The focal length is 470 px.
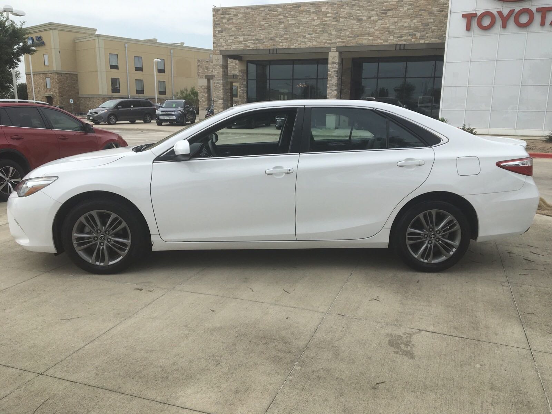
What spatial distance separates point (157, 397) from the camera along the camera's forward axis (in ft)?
8.83

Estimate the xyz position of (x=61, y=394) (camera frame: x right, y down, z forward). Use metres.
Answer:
(-1.24, 1.09, 2.71)

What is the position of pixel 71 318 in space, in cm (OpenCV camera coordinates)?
(-159, 87, 367)

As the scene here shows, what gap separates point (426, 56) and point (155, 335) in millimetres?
30904

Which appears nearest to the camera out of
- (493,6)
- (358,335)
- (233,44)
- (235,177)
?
(358,335)

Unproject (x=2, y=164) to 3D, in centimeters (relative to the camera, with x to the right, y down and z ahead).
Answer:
(-466, -73, 798)

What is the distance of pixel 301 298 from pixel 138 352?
1.46m

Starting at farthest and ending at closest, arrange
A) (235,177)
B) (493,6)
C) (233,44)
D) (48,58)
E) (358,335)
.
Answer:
(48,58) → (233,44) → (493,6) → (235,177) → (358,335)

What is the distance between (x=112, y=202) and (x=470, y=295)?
336 cm

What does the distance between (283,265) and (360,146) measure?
4.76 feet

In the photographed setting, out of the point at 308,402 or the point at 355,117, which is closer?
the point at 308,402

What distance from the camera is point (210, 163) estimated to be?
444 cm

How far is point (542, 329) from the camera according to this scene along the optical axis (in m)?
3.52

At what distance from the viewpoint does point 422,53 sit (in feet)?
97.4

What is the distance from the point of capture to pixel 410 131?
455 centimetres

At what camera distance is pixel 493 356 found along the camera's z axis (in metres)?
3.14

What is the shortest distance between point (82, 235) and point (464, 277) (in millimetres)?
3702

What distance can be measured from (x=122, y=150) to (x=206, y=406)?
3.13m

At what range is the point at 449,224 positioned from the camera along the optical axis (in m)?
4.52

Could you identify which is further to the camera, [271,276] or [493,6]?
[493,6]

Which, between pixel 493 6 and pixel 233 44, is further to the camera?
pixel 233 44

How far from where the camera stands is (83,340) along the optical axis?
3342 mm

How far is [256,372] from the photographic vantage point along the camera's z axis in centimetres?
296
